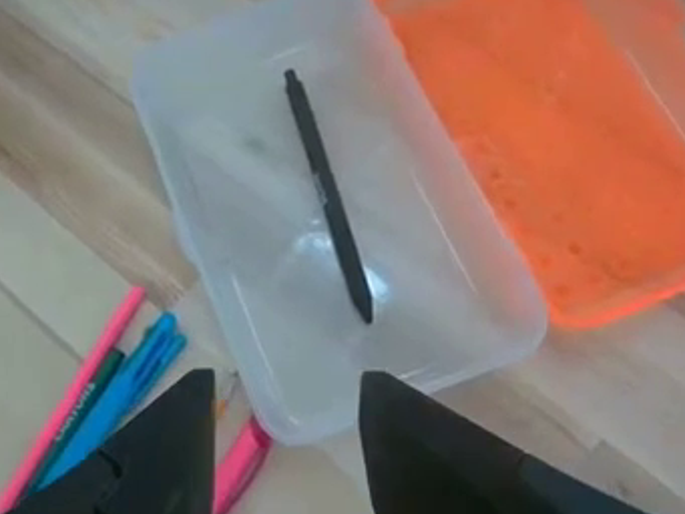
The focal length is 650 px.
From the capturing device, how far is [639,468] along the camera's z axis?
1.028 ft

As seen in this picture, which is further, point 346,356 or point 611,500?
point 346,356

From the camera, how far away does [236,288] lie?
323 mm

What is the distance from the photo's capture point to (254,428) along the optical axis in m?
0.297

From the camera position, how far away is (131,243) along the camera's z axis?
1.082 feet

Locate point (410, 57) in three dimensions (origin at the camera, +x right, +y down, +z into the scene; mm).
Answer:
(36, -111, 379)

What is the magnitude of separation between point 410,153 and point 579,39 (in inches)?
4.73

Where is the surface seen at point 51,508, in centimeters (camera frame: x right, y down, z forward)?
(-2.7, 2.4, 5.6)

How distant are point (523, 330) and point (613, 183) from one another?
100mm

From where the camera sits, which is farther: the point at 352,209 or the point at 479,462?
the point at 352,209

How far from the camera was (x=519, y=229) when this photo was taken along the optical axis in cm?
34.7

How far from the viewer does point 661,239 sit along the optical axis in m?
0.350

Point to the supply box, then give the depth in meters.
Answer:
(436, 280), 0.332 meters

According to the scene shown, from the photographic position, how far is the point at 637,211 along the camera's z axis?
1.163ft

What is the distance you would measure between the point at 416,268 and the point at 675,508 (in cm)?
15.3

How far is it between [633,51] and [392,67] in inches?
5.31

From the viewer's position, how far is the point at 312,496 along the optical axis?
295 millimetres
